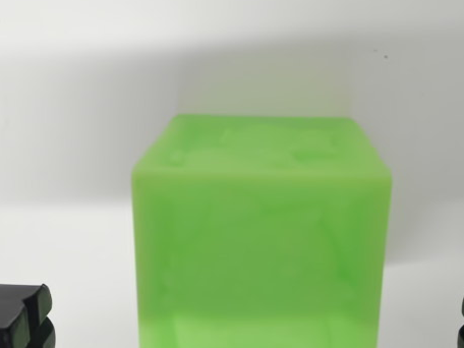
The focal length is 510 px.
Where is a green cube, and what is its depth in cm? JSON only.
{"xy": [261, 214], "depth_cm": 10.9}
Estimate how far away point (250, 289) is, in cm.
11.4
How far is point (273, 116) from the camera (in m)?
0.155
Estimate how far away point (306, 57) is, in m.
0.150
